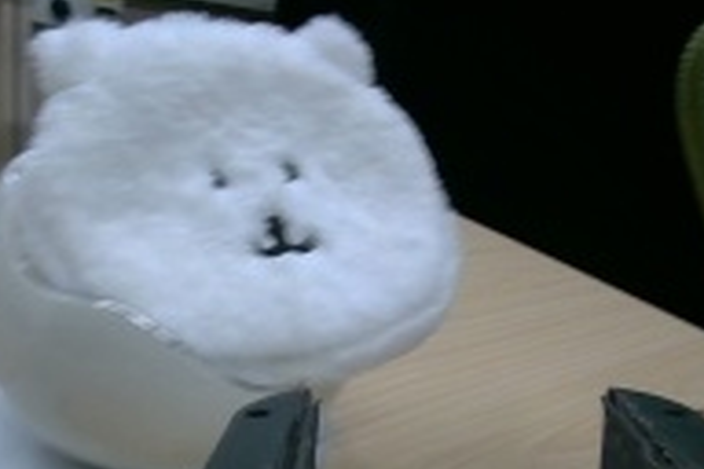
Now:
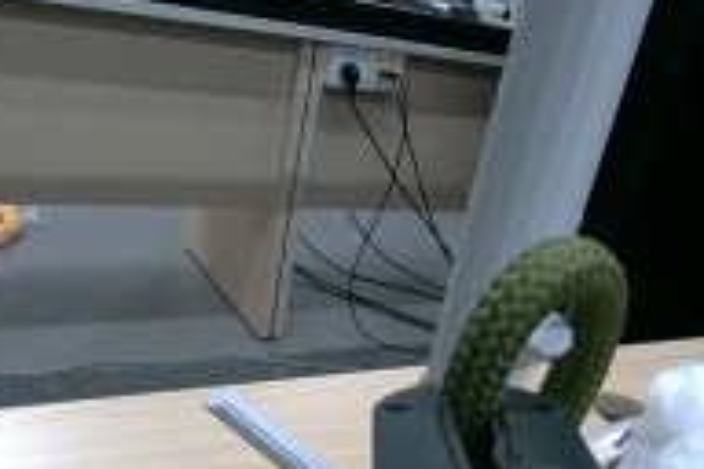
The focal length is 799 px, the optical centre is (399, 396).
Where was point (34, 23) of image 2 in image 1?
out of view
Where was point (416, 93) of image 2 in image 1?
hidden
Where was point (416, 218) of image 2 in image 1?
hidden
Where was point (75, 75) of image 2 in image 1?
out of view
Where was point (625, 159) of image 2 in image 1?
hidden
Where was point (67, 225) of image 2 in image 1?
out of view
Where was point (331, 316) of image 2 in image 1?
hidden
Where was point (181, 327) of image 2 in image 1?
out of view
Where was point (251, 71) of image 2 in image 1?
out of view
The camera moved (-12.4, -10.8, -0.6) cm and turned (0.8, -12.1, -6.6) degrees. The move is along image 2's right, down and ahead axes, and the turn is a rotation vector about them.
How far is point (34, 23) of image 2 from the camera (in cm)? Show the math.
Same point in image 1: out of view, so can't triangulate
Depth by eye ≈ 131.4 cm
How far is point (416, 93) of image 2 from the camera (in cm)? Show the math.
Same point in image 1: hidden, so can't triangulate
Depth by eye ≈ 169.2 cm
